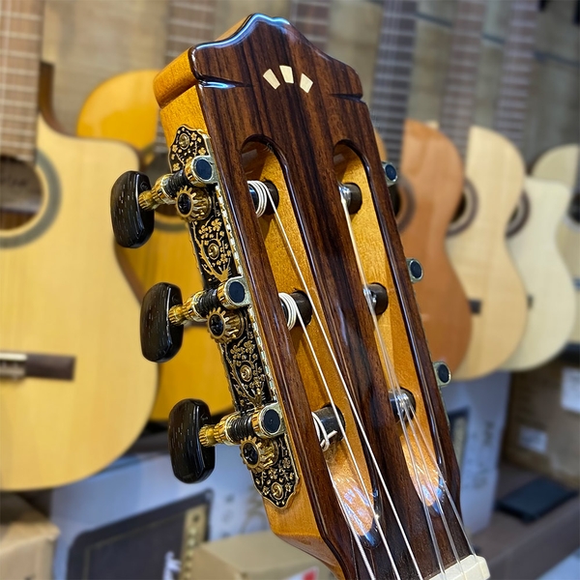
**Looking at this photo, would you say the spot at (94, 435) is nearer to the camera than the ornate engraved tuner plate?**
no

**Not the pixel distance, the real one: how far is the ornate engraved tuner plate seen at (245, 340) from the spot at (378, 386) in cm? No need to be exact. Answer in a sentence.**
The distance of the ornate engraved tuner plate seen at (245, 340) from the spot at (378, 386) is about 5 cm.

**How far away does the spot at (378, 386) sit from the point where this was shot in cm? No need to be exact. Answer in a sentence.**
The spot at (378, 386) appears at a camera distance of 26 cm.

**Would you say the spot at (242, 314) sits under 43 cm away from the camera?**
yes

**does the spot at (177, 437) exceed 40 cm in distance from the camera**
no

